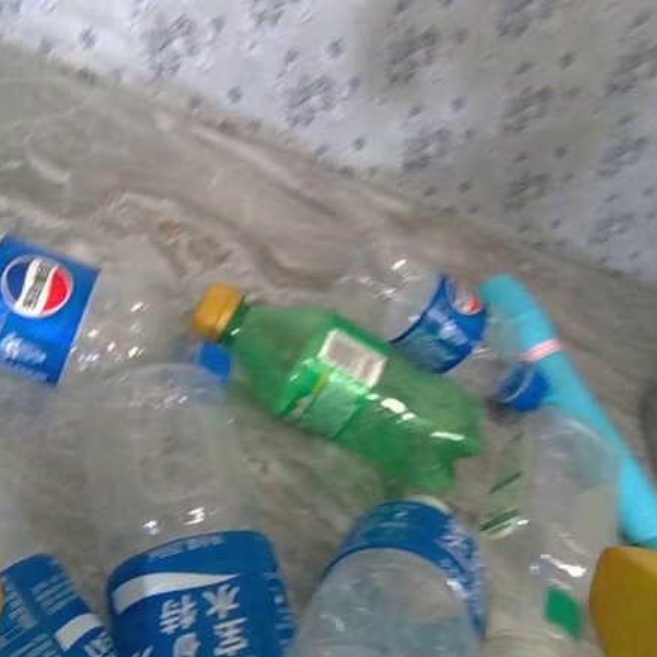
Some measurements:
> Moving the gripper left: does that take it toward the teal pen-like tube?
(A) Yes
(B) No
(B) No
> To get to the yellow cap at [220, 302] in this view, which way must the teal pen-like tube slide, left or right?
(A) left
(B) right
(A) left
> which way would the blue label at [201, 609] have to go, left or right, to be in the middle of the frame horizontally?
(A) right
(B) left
(A) right
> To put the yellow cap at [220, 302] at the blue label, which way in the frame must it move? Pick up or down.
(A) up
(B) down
(B) down
